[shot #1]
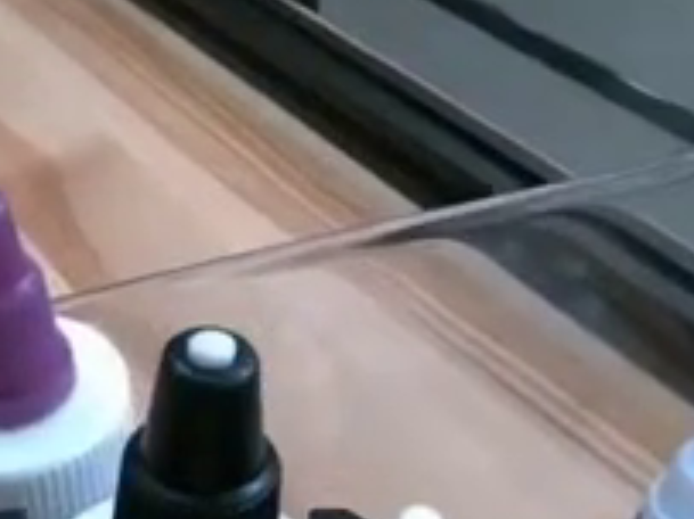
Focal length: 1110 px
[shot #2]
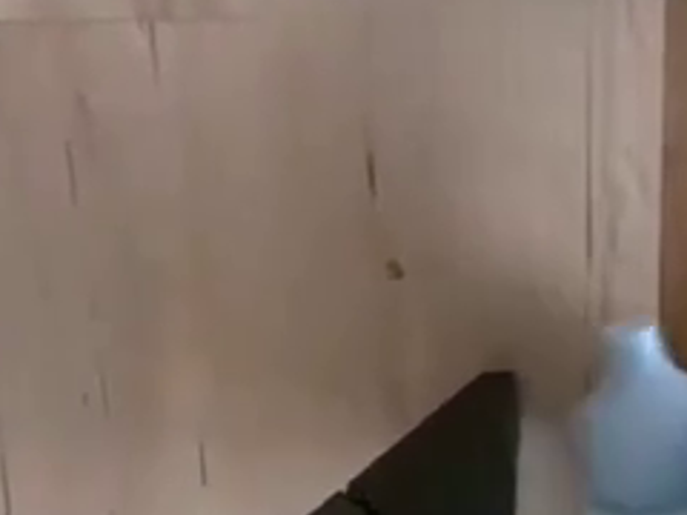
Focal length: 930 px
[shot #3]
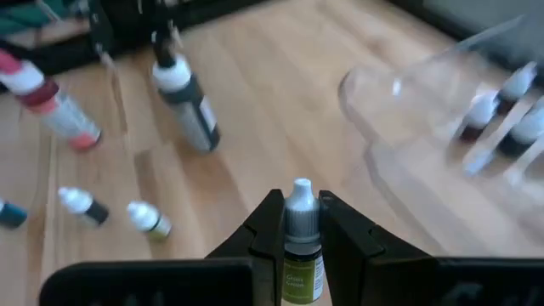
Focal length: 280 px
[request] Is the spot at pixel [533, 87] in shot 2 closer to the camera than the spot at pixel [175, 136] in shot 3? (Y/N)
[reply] Y
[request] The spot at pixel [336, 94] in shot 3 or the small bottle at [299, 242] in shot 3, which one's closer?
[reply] small bottle at [299, 242] in shot 3
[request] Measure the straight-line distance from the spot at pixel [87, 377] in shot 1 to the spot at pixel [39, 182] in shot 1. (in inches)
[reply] 8.1
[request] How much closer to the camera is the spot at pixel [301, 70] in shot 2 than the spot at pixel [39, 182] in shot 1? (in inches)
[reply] 8.5
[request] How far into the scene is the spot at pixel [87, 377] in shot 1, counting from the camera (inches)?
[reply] 4.8
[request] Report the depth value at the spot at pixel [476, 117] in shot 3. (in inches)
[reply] 9.0
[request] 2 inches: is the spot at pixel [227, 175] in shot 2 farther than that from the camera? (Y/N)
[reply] Y
